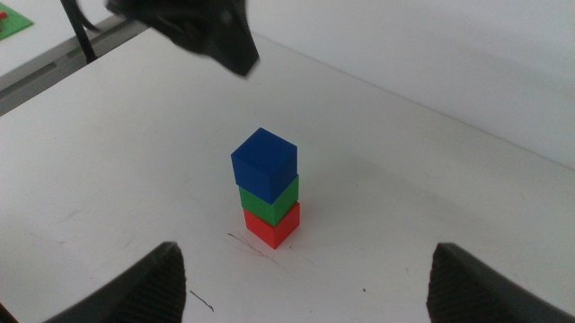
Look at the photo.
Q1. Report the distance the green cube @ (x=270, y=212) lies ahead of the fingertips along the gripper's heading.
1. 0.604 m
2. 0.307 m
A1. 2

Q2. If the end effector travels 0.1 m straight along where it's pointed, does it stop short of the blue cube @ (x=264, y=158)?
1. Yes
2. No
A2. 1

Q3. does the gripper's pointing line pass within 0.04 m of the blue cube @ (x=264, y=158)
1. No
2. Yes
A3. 1

